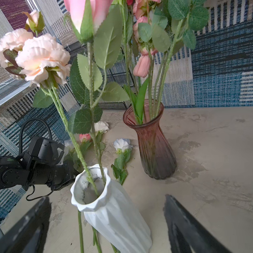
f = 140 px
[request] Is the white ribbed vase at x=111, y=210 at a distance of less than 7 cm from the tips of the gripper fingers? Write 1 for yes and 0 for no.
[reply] 0
